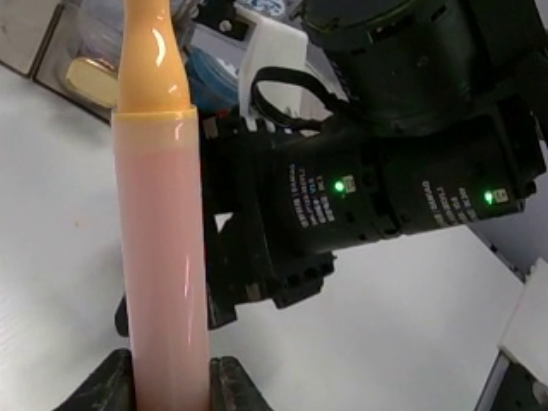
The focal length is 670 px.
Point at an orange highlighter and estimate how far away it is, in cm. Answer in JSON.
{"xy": [156, 146], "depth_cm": 11.2}
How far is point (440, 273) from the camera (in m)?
0.60
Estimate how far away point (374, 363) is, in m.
0.48
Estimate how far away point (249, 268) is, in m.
0.32
